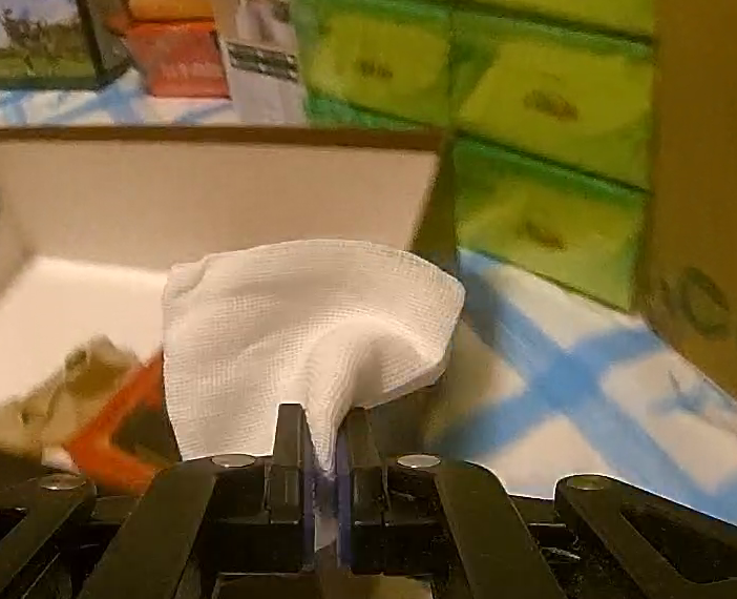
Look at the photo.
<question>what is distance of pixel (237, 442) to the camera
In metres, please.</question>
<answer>Roughly 0.163m from the viewpoint.</answer>
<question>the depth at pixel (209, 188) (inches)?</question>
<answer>Depth: 18.6in.</answer>
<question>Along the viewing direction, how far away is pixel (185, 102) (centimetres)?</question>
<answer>75.6cm from the camera.</answer>
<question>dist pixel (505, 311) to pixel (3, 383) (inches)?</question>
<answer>It's about 12.7in.</answer>
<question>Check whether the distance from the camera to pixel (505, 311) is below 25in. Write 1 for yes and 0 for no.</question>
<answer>1</answer>
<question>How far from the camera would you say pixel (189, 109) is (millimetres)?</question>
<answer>Pixel (189, 109) sits about 745mm away.</answer>
